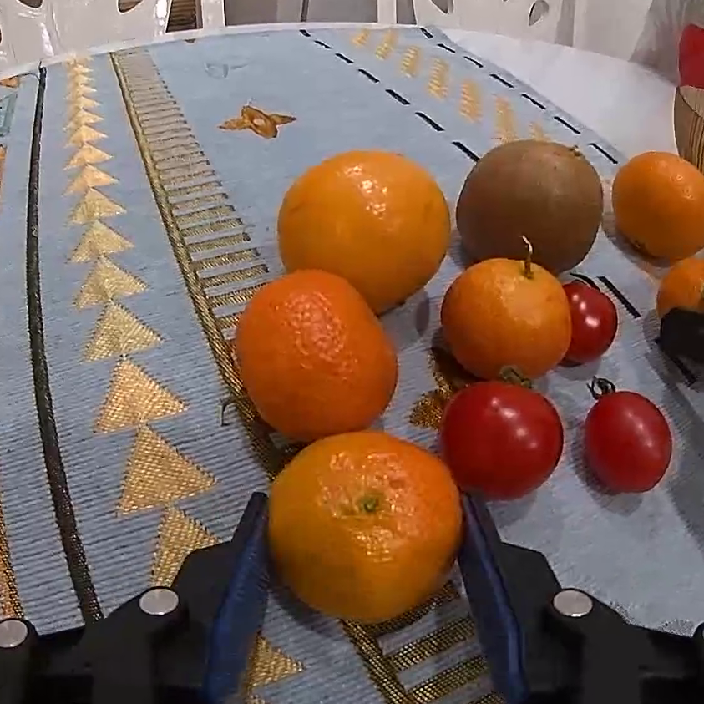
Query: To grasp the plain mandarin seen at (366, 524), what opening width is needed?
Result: 4.1 cm
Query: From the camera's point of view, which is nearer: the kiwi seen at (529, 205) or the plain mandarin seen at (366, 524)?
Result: The plain mandarin
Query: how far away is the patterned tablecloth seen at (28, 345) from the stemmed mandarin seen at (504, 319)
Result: 15.4 cm
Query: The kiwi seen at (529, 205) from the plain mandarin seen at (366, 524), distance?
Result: 12.9 cm
